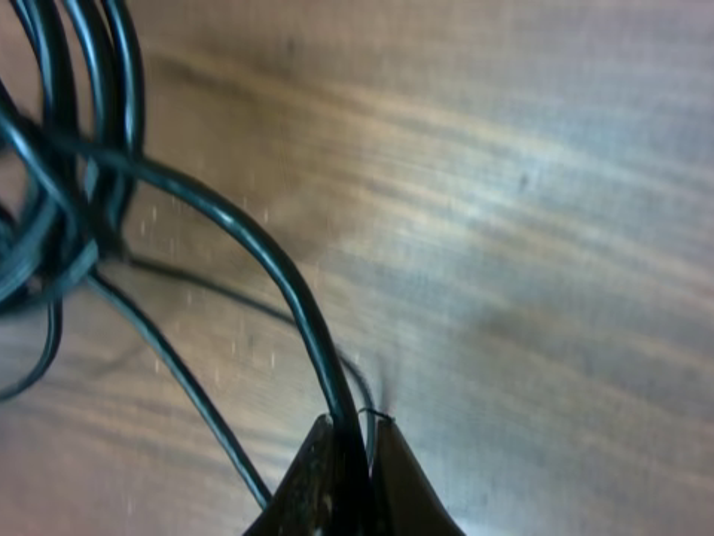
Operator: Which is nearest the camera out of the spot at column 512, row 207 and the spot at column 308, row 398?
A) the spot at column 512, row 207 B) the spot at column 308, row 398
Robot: A) the spot at column 512, row 207
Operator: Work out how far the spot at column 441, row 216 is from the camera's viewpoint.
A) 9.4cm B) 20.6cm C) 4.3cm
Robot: B) 20.6cm
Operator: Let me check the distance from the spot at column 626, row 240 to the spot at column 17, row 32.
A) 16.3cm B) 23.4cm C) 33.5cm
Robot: C) 33.5cm
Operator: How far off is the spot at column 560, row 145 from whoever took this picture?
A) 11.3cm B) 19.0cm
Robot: B) 19.0cm
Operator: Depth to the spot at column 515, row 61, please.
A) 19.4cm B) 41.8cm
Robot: A) 19.4cm
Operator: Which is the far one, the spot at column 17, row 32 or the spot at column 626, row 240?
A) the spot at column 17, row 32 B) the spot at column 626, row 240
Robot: A) the spot at column 17, row 32
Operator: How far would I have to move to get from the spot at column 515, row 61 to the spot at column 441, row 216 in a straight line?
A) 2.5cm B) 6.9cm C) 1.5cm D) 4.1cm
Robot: B) 6.9cm
